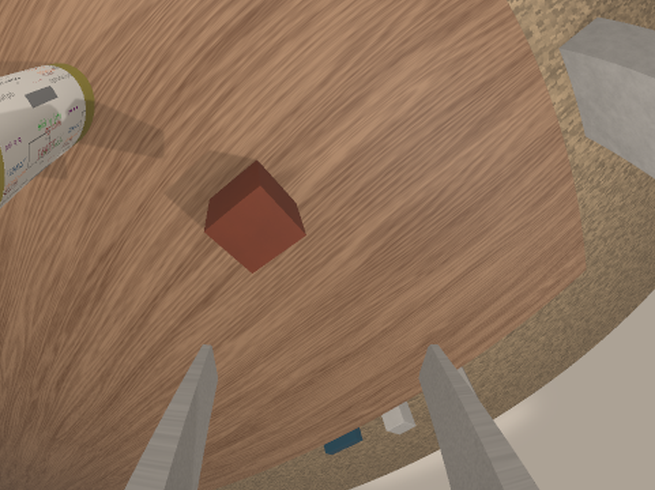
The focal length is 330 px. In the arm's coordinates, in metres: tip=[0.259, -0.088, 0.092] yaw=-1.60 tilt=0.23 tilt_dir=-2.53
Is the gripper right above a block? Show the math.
Block: at (253, 218)
Spot straight below the gripper: (285, 212)
Gap right in the picture ≈ -0.019 m
Gap up in the picture ≈ -0.002 m
Picture right, in the arm's axes = (cos(yaw), sin(yaw)) = (cos(-1.60), sin(-1.60)) = (-0.029, -1.000)
Picture up, in the arm's axes = (-sin(yaw), cos(yaw)) = (1.000, -0.029)
Move = gap right · picture right + gap up · picture up = -0.019 · (-0.029, -1.000) + (-0.002) · (1.000, -0.029) = (-0.001, 0.019) m
New position = tip + move = (0.259, -0.088) + (-0.001, 0.019) = (0.258, -0.069) m
Length of the move = √((-0.001)² + 0.019²) = 0.019 m
Lined up (within 0.02 m)? 0.019 < 0.02, so yes
